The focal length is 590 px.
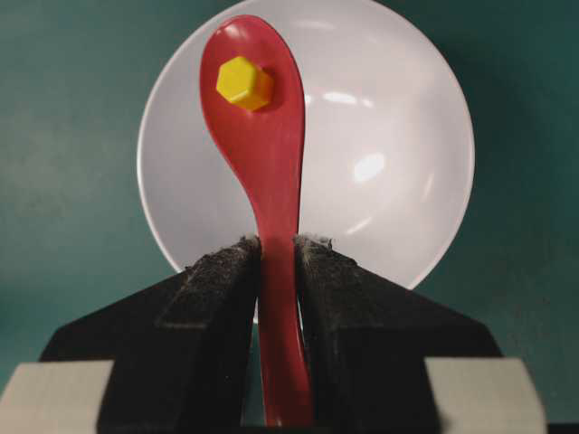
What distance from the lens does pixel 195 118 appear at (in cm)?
30.5

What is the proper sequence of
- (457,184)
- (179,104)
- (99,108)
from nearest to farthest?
(457,184) < (179,104) < (99,108)

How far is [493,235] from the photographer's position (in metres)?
0.32

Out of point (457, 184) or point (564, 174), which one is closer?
point (457, 184)

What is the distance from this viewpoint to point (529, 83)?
312 millimetres

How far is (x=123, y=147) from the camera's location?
1.172ft

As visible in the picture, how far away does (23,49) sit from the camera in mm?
368

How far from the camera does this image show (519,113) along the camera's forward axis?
313 mm

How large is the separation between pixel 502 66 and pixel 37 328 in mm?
317

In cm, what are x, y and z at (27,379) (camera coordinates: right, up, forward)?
(-3.3, -2.0, 7.6)

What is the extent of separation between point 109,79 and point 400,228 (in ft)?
0.65

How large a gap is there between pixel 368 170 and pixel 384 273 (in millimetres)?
64

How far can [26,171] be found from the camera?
1.214 ft

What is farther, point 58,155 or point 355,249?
point 58,155

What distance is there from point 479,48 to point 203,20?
0.16 m

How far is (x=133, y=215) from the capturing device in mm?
357

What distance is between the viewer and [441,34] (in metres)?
0.32

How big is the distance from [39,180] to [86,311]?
0.09 m

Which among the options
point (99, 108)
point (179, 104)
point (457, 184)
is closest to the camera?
point (457, 184)

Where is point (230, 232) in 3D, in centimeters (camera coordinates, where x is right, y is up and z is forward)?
(-2.9, -0.4, 31.2)

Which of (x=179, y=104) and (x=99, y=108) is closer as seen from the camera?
(x=179, y=104)

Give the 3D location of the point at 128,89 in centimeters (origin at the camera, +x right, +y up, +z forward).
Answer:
(-9.5, 8.2, 35.6)
